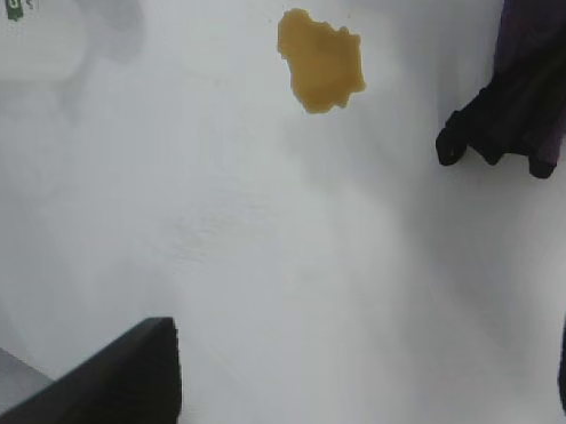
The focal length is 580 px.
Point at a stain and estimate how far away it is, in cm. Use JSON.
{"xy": [321, 58], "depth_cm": 35.1}
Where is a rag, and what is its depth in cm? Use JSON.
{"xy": [561, 49], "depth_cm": 24.3}
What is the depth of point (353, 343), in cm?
36.2
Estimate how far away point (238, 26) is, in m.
0.387
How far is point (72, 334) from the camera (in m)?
0.554
